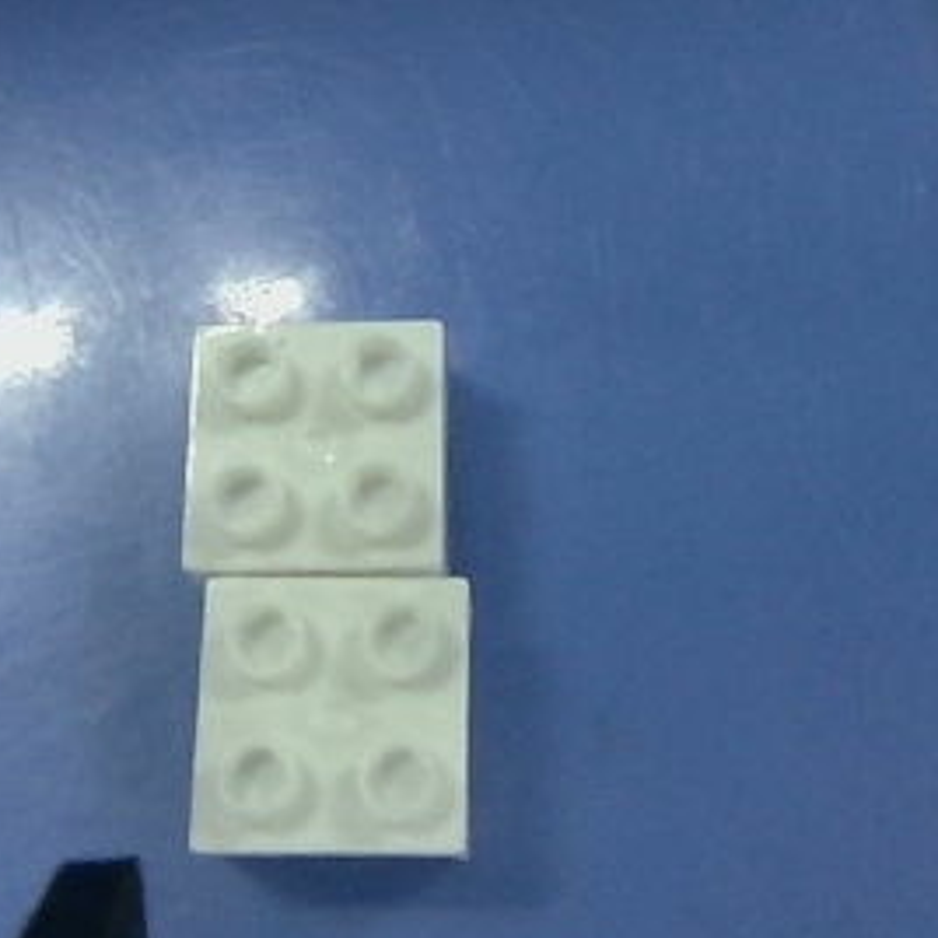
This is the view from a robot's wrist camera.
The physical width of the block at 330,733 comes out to 1.2 in.
